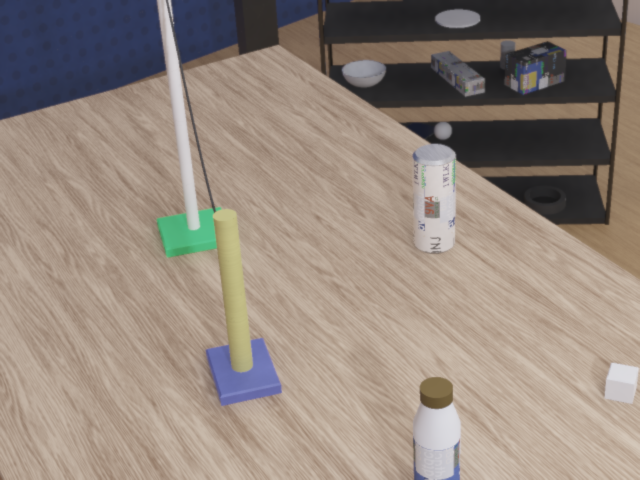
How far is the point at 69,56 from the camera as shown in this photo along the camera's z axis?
344.3cm

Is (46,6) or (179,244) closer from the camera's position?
(179,244)

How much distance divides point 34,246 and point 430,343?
1.862 ft

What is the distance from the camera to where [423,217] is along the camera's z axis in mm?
1454

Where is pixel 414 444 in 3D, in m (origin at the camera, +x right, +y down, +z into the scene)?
(0.087, 0.188, 1.070)

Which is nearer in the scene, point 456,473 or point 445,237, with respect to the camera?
point 456,473

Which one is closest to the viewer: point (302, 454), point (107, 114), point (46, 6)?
point (302, 454)

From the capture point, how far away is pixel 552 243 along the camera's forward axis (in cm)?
148.7

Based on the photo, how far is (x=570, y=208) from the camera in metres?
2.801

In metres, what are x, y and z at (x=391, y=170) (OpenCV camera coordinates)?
(0.103, -0.100, 1.677)

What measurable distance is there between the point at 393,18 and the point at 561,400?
155.7 centimetres

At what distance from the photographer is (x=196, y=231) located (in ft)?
5.031

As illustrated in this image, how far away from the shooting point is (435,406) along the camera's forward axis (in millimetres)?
1035

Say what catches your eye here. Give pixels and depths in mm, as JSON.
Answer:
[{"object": "bottle", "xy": [436, 432], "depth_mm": 1045}, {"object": "block", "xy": [621, 383], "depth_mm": 1205}]

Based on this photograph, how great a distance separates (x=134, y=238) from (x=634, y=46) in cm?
250.2

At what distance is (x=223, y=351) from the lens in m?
1.308

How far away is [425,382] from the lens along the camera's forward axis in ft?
3.442

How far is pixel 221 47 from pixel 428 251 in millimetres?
2469
